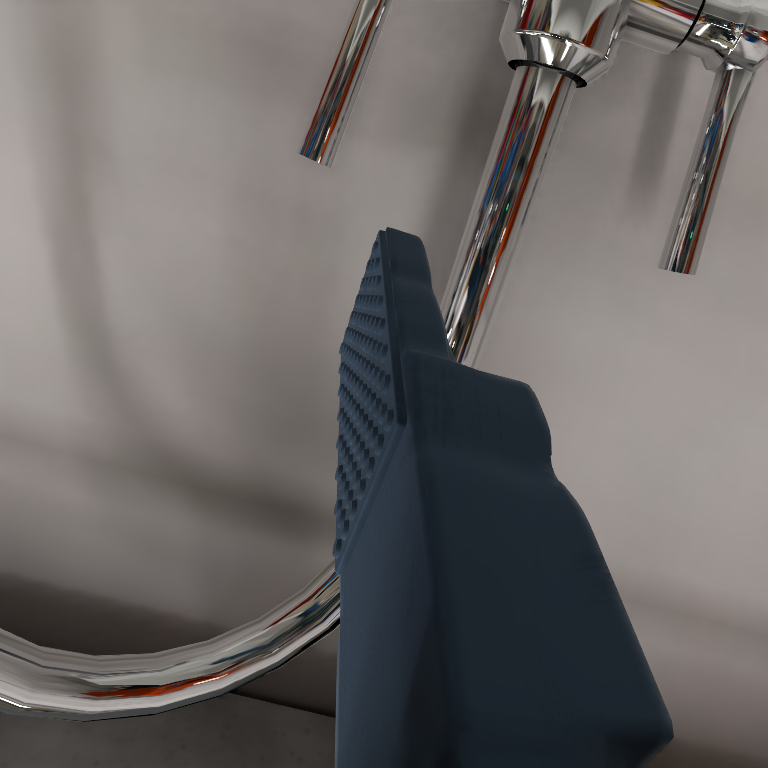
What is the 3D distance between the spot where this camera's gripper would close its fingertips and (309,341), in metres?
0.179

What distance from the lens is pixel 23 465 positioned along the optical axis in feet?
1.117

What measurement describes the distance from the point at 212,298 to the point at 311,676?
0.755 feet

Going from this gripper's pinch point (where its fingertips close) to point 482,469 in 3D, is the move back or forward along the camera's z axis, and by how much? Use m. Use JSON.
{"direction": "back", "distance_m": 0.070}

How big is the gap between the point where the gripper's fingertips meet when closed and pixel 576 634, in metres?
0.099

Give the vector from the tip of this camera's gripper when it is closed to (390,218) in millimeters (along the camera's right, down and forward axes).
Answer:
(9, -57, 158)

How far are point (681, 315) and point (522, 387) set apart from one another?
25.8 cm

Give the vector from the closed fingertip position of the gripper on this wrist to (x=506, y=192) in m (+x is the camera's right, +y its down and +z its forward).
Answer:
(0.052, -0.050, 0.093)

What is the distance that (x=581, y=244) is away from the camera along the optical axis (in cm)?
30.4

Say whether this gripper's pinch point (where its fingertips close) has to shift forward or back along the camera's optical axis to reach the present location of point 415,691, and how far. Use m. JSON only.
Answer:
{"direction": "back", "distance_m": 0.087}

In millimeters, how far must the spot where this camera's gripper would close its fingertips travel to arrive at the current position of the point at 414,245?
20

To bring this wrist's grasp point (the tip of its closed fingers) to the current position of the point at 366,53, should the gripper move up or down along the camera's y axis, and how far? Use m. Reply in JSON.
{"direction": "up", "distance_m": 0.097}

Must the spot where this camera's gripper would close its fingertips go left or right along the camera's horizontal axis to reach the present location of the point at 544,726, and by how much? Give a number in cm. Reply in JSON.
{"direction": "right", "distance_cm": 1.8}

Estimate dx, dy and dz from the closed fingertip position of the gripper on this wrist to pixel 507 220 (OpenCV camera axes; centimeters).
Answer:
(5.3, -4.0, 9.6)

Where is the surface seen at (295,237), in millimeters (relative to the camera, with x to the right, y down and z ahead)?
(-42, -70, 304)

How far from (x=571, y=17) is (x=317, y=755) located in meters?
0.374

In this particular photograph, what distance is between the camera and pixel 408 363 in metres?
0.087

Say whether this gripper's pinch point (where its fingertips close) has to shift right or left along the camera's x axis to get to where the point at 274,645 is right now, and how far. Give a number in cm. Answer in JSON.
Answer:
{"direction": "left", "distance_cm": 4.0}

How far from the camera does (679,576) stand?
35.8 centimetres

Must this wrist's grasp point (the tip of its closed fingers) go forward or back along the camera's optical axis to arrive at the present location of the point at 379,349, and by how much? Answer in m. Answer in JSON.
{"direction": "back", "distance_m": 0.043}
